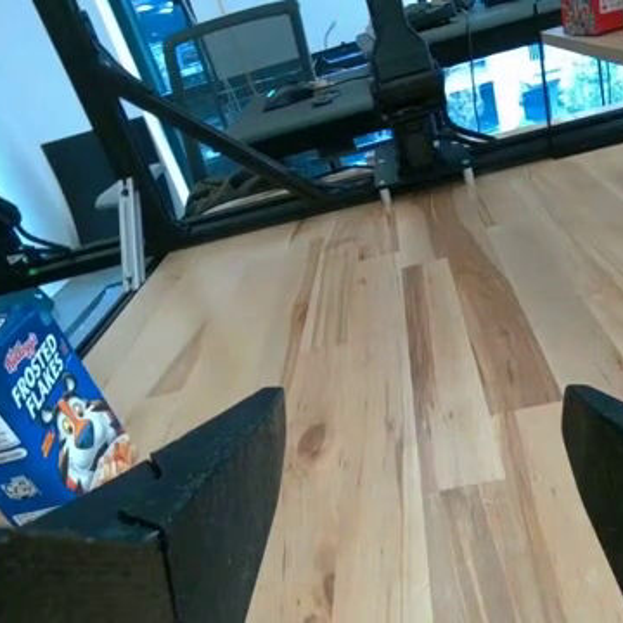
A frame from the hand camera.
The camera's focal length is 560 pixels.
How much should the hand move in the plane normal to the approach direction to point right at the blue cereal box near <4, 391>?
7.9 in to the left, 3.2 in down
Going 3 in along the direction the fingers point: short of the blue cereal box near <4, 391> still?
yes
